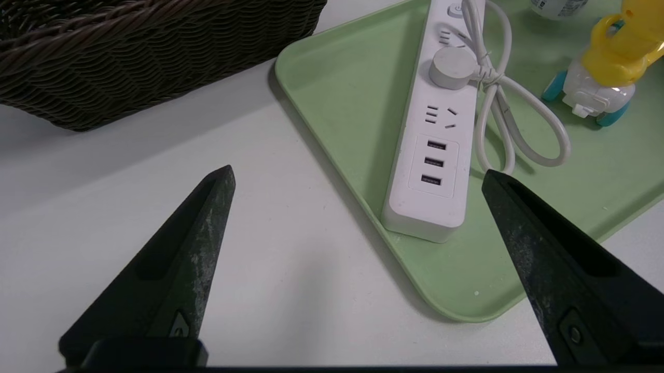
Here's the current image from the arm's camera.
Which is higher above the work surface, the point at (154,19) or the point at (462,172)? The point at (154,19).
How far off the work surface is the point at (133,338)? ~6.2 inches.
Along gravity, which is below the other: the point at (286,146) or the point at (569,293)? The point at (286,146).
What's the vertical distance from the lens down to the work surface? ~8.7 inches.
